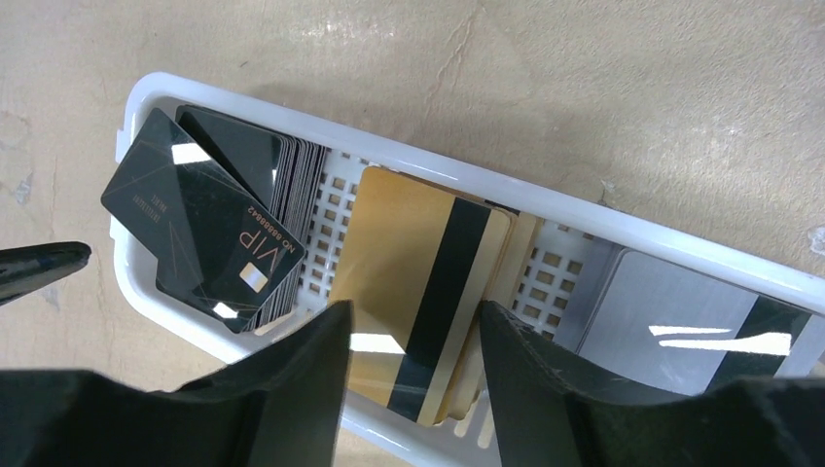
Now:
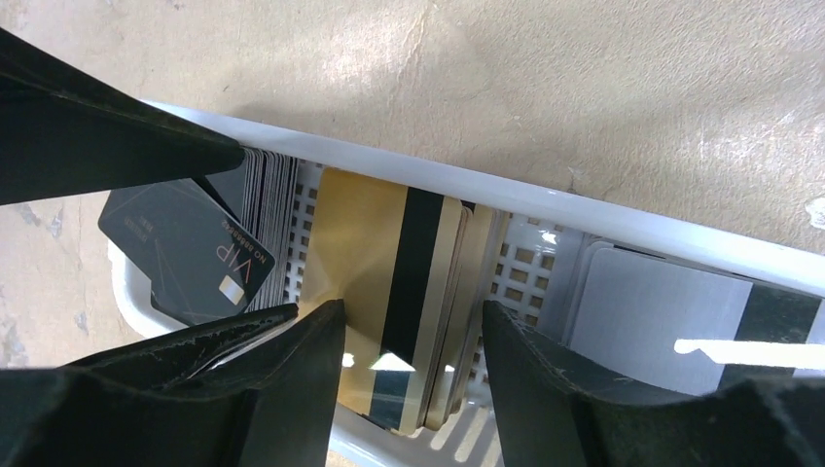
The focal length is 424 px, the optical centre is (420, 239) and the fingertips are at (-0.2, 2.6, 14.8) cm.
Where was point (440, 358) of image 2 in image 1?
[466, 352]
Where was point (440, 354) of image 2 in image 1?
[465, 348]
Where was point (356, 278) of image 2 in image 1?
[392, 273]
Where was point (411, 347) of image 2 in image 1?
[440, 340]
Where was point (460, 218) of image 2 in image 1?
[509, 224]
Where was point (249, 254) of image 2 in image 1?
[276, 242]
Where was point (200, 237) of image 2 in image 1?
[222, 222]
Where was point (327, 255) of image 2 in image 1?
[364, 249]
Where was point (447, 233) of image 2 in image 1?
[493, 235]
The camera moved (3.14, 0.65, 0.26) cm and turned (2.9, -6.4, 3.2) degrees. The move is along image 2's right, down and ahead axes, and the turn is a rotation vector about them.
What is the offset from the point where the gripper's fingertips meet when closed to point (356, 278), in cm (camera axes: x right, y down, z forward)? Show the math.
Match in image 1: (392, 273)
Lens distortion: small
With the camera's turn undone = (392, 273) rotated by (-2.9, 6.4, -3.2) degrees = (442, 295)
Shift in x = 442 - 356 = 86 px
Pixels from centre = 442 - 420 = 22 px
Depth = (focal length · move right - pixels from centre · move ahead) / shift = (424 · 3.14 - 22 · 0.26) / 86 = (1331.36 - 5.72) / 86 = 1325.64 / 86 = 15.4 cm
Right of the camera = (x - centre x) · depth / focal length = (356 - 420) · 15.4 / 424 = -2.3 cm
Down from the camera = (y - centre y) · depth / focal length = (278 - 239) · 15.4 / 424 = 1.4 cm
Offset = (right, down, depth) - fingertips = (-2.3, 1.4, 15.4) - (-0.2, 2.6, 14.8) = (-2.1, -1.2, 0.6) cm
Is that point where the fingertips would close? maybe
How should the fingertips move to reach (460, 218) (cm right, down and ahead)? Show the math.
Match in image 1: (509, 224)
Lens distortion: small
With the camera's turn undone = (509, 224) rotated by (-2.9, 6.4, -3.2) degrees = (559, 239)
Shift in x = 559 - 460 = 99 px
Pixels from centre = 559 - 420 = 139 px
Depth = (focal length · move right - pixels from centre · move ahead) / shift = (424 · 3.14 - 139 · 0.26) / 99 = (1331.36 - 36.14) / 99 = 1295.22 / 99 = 13.1 cm
Right of the camera = (x - centre x) · depth / focal length = (460 - 420) · 13.1 / 424 = 1.2 cm
Down from the camera = (y - centre y) · depth / focal length = (218 - 239) · 13.1 / 424 = -0.6 cm
Offset = (right, down, depth) - fingertips = (1.2, -0.6, 13.1) - (-0.2, 2.6, 14.8) = (1.4, -3.2, -1.7) cm
Is that point where the fingertips would close? no
